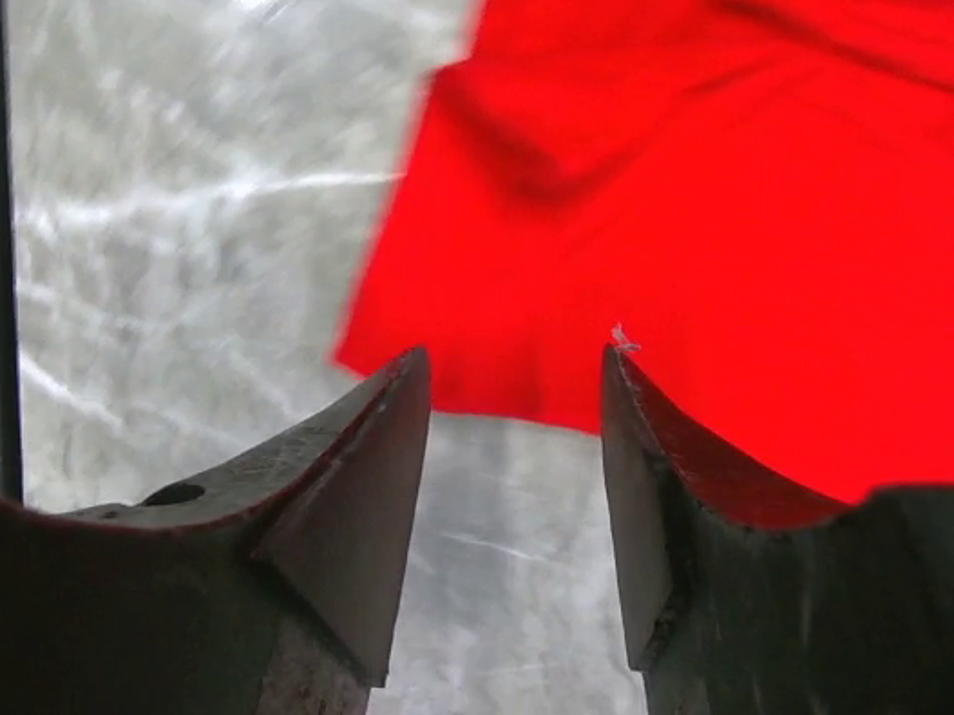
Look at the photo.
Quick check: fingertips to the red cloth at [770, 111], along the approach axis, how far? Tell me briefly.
Looks like 3.4 in.

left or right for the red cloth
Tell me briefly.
The red cloth? right.

